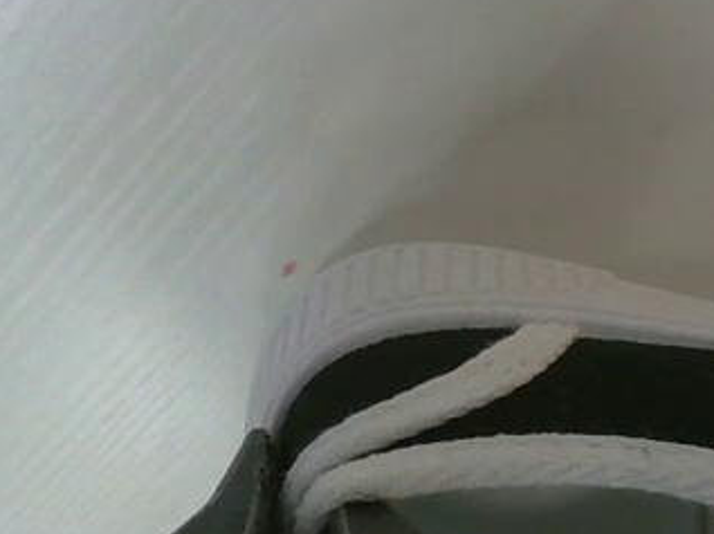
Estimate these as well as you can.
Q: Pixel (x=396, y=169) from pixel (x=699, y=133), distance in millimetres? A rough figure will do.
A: 68 mm
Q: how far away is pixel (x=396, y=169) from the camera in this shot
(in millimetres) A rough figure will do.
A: 191 mm
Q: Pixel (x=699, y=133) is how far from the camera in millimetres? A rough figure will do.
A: 200 mm
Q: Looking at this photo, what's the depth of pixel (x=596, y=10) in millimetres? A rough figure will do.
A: 188 mm
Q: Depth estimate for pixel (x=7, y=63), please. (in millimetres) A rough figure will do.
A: 172 mm
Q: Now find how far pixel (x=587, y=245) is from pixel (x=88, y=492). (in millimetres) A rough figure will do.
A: 130 mm
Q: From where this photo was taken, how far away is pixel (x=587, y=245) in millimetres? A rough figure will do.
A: 204 mm
